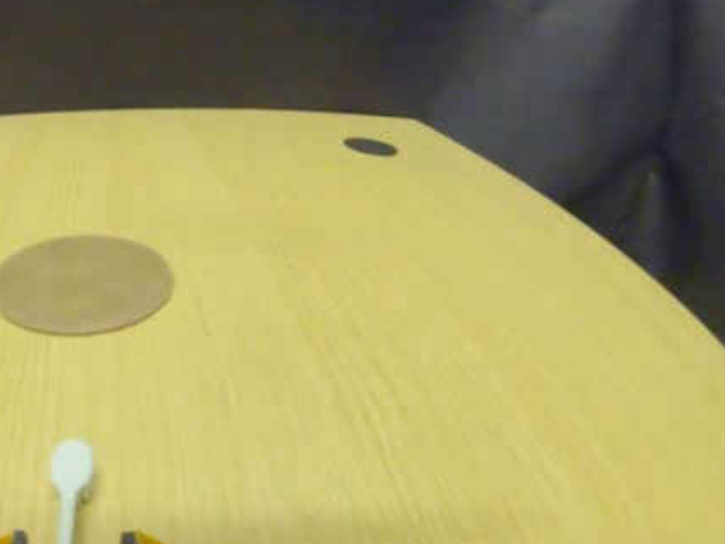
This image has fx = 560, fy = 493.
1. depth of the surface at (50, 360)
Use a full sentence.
Measured from the camera, the surface at (50, 360) is 19.9 cm away.
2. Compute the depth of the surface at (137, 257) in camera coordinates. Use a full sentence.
From the viewpoint of this photo, the surface at (137, 257) is 28.5 cm away.
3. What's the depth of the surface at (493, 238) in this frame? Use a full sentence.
The distance from the camera to the surface at (493, 238) comes out to 41.6 cm.
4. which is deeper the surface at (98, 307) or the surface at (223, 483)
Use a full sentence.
Looking at the surface at (98, 307) and the surface at (223, 483), the one further back is the surface at (98, 307).
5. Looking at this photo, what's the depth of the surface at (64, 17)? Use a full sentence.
From the lens, the surface at (64, 17) is about 47.3 cm away.
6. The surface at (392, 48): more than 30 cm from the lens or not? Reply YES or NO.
YES
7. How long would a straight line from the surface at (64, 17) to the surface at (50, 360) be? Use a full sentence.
Measured in 3D, the distance from the surface at (64, 17) to the surface at (50, 360) is 48.3 cm.
